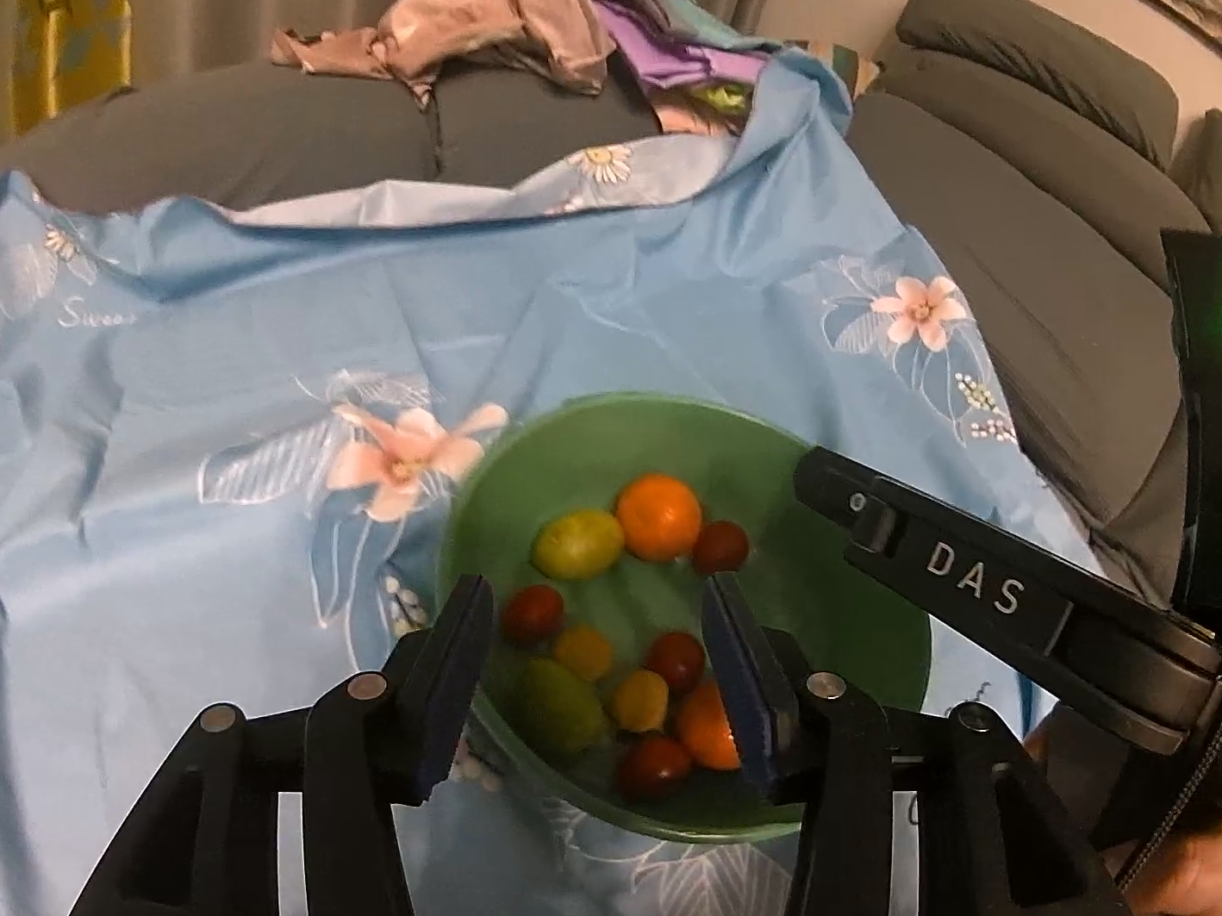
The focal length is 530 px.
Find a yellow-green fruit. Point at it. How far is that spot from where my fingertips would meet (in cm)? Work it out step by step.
Where the fingertips would meet: pixel (601, 586), depth ≈ 13.1 cm
Yellow-green fruit: pixel (579, 543), depth ≈ 24.9 cm
Forward = object depth - fingertip depth = 24.9 - 13.1 = 11.8 cm
Right of the fingertips ≈ -1.1 cm
Down from the fingertips ≈ 1.0 cm
Distance = √(forward² + right² + down²) = √(11.8² + (-1.1)² + 1.0²) = 11.9 cm
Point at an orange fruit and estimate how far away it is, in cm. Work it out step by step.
Position in the image: (660, 512)
Edge pixels: (646, 475), (673, 558)
Apparent size = √((673 - 646)² + (558 - 475)²) = 87 px
Physical size ≈ 4.5 cm
Distance = focal length × physical size / apparent size = 530 × 4.5 / 87 = 27.4 cm
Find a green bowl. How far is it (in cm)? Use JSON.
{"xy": [570, 461], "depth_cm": 25.3}
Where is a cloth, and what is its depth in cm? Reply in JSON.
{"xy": [502, 6], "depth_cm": 39.4}
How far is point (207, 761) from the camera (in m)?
0.051
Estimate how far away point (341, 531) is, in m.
0.225
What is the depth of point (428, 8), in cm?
38.7
